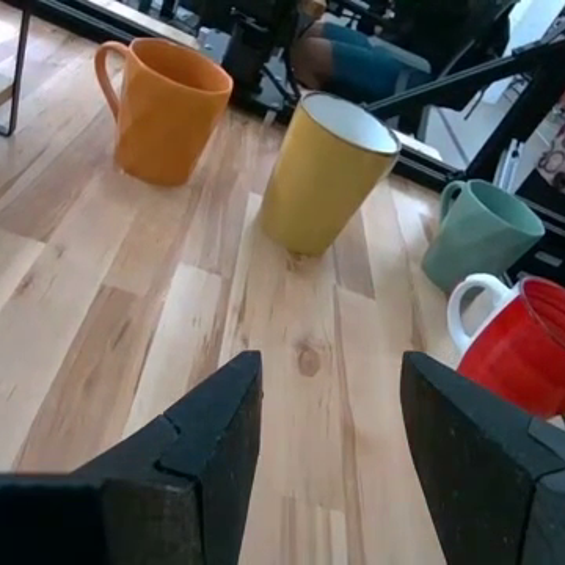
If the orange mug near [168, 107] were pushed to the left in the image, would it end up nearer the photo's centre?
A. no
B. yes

A

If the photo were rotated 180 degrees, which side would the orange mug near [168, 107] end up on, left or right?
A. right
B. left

A

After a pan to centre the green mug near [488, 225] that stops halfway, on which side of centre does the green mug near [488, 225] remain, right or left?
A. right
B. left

A

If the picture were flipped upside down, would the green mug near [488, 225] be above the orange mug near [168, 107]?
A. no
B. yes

B

